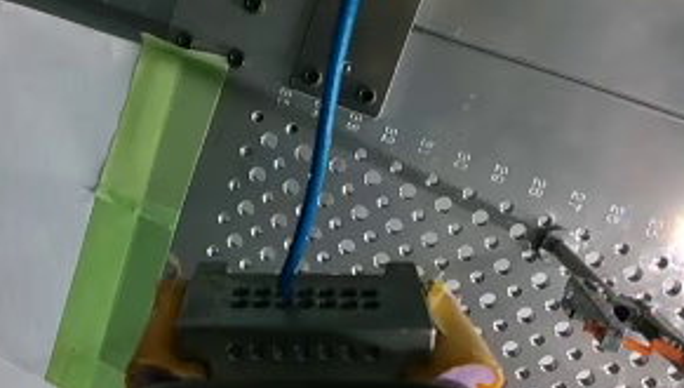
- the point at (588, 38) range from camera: 361 millimeters
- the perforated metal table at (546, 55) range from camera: 364 millimeters
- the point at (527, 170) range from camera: 372 millimeters
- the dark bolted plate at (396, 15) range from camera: 366 millimeters
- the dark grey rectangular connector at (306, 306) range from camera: 120 millimeters
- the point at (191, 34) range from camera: 381 millimeters
